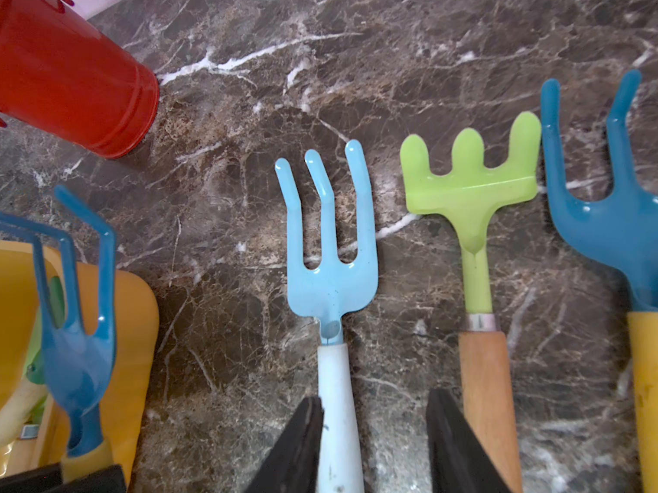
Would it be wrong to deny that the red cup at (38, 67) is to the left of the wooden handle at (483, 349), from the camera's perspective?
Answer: Yes.
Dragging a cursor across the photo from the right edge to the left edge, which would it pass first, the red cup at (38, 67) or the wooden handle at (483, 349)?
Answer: The wooden handle.
